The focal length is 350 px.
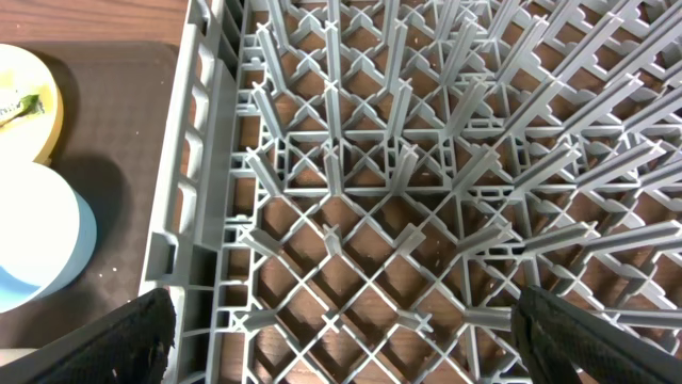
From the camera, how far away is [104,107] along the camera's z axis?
35.3 cm

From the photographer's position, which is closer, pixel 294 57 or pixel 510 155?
pixel 510 155

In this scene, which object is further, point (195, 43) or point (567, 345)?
point (195, 43)

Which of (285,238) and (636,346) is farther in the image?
(285,238)

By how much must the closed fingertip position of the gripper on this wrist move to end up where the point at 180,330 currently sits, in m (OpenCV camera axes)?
(-0.105, 0.059, 0.135)

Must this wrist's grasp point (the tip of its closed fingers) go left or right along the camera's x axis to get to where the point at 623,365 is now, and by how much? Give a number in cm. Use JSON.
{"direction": "right", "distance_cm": 5.1}

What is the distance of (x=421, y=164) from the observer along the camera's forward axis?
309mm

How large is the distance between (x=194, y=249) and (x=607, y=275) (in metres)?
0.332

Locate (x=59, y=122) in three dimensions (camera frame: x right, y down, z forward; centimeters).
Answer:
(-27.5, -6.7, 33.8)

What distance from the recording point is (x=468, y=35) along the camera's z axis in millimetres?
265

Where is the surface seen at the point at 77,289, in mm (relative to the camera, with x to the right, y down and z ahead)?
(-227, 86, 298)

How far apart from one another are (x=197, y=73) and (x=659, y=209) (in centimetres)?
40.8

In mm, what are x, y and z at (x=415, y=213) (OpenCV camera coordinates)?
(68, 21, 304)

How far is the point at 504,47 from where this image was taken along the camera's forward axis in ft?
1.106

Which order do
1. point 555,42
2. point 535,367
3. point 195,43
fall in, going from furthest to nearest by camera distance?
1. point 555,42
2. point 195,43
3. point 535,367

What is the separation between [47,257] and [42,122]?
0.443ft

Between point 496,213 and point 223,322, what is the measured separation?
239 millimetres

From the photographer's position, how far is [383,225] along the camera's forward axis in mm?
303

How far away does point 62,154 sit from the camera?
1.112ft

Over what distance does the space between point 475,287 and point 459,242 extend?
3.9 centimetres

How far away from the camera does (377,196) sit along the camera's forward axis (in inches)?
12.13

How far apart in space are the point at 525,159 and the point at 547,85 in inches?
2.96

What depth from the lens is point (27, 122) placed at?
0.339m

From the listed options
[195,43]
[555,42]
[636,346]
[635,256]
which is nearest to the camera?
[636,346]

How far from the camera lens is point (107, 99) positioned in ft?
1.166

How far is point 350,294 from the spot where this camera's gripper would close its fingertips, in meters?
0.201

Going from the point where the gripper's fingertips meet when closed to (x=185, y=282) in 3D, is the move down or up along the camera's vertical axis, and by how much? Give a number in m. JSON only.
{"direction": "down", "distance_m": 0.028}
